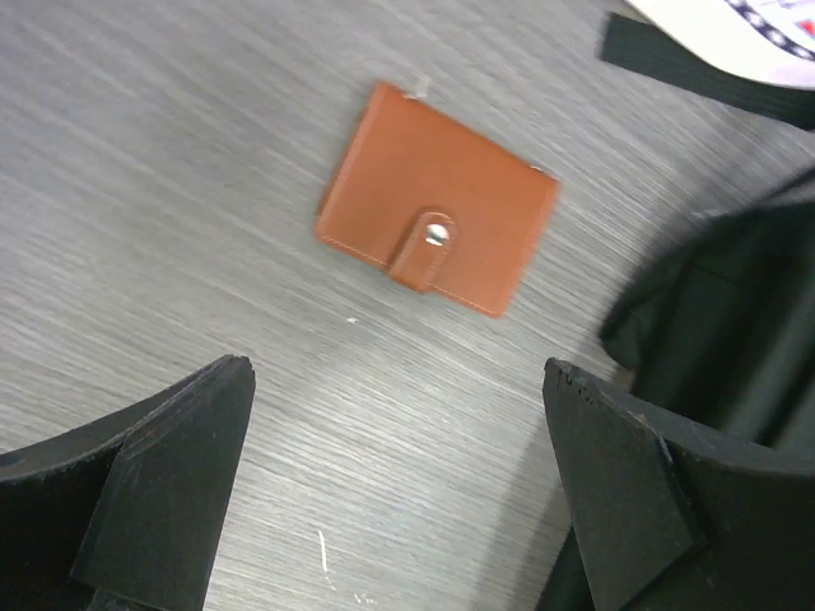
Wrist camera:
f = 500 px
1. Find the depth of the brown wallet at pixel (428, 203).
I'd estimate 235 mm.
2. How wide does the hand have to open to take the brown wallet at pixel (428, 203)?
It's about 103 mm across.
